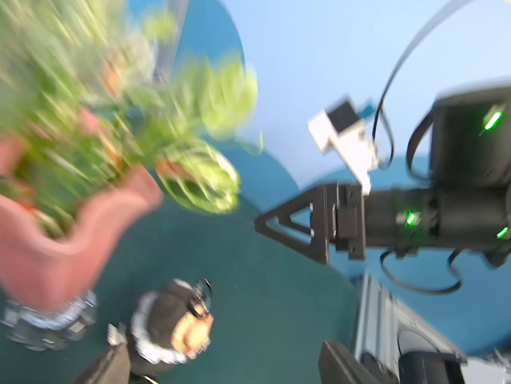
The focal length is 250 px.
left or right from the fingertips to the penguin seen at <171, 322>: left
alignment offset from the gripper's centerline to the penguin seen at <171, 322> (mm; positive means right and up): [-61, -155]
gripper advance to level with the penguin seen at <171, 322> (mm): 121
